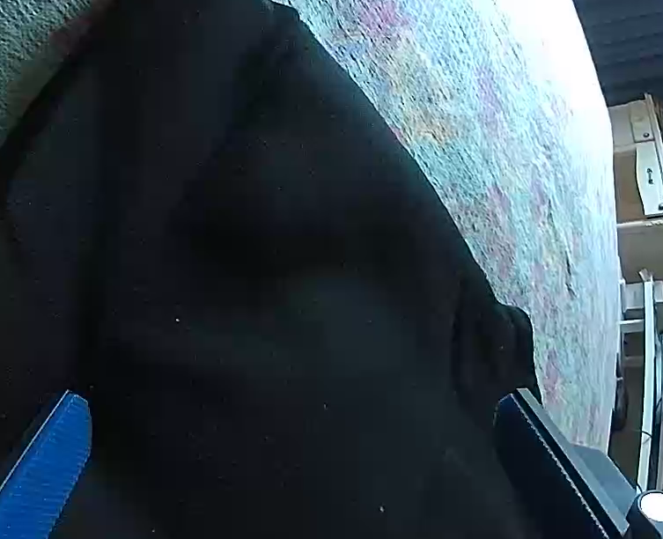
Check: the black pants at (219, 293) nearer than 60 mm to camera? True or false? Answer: False
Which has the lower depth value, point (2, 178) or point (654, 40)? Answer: Point (2, 178)
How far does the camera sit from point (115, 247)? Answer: 108 mm
